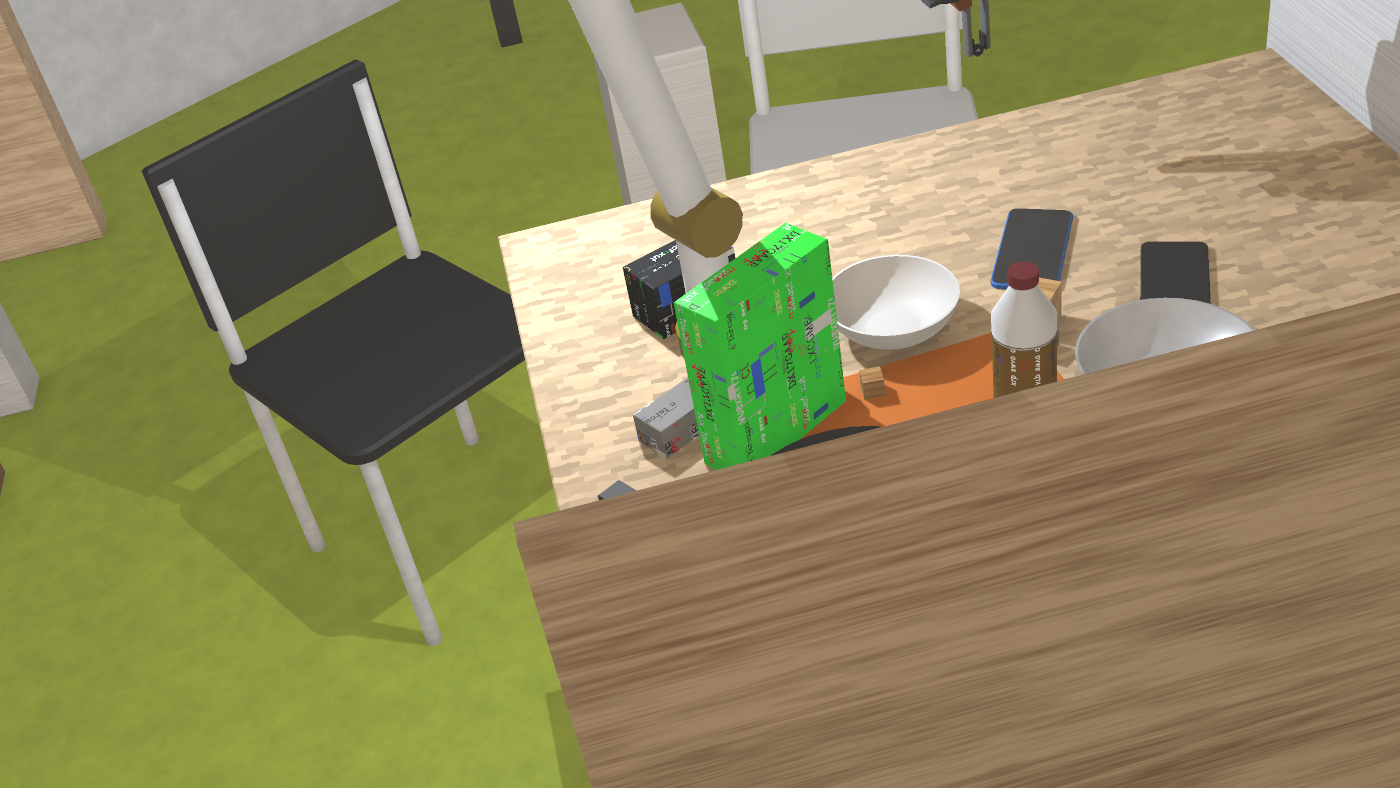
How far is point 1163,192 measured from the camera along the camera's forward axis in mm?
1884

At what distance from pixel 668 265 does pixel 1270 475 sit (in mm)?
894

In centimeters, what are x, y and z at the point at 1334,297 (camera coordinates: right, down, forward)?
(69.0, -10.5, 168.3)

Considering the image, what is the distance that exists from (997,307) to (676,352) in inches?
15.97

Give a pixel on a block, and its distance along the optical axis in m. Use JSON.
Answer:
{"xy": [872, 383], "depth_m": 1.651}

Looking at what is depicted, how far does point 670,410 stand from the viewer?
1637 millimetres

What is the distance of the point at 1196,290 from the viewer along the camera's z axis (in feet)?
5.622

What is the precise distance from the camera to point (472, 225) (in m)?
3.802

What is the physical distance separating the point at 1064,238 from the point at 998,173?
0.595ft

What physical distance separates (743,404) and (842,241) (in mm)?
439

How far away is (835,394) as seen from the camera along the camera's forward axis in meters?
1.646

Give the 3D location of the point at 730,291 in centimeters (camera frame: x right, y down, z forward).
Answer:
(2.9, -9.9, 148.9)

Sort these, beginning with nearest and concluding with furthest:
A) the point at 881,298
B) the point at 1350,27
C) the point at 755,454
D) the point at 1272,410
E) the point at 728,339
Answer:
the point at 1272,410
the point at 728,339
the point at 755,454
the point at 881,298
the point at 1350,27

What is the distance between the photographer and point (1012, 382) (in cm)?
155.8

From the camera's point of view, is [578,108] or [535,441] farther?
[578,108]

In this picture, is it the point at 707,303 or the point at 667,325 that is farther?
the point at 667,325

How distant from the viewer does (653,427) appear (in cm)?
162.0

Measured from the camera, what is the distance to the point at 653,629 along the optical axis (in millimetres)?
981
